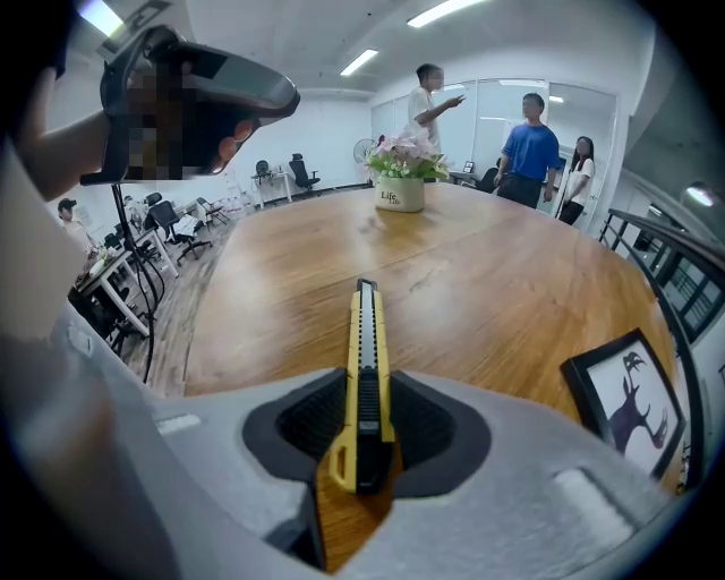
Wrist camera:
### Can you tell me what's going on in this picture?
A gripper is positioned around a yellow and black utility knife on a wooden table, with a pot of flowers and a framed picture of an antlered deer nearby. Three people are standing beyond the table, and someone is sitting on the left. Desks and office chairs fill the background.

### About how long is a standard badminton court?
A standard badminton court is 13.4 metres long.

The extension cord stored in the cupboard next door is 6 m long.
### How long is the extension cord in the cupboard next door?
6 m

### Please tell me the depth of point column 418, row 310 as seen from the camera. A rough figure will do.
About 155 millimeters from the camera.

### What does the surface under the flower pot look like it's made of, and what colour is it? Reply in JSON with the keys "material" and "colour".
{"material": "wood", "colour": "brown"}

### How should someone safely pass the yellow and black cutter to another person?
Retract the blade fully first, then offer it handle-first.

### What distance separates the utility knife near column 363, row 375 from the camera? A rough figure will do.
Approximately 108 millimeters.

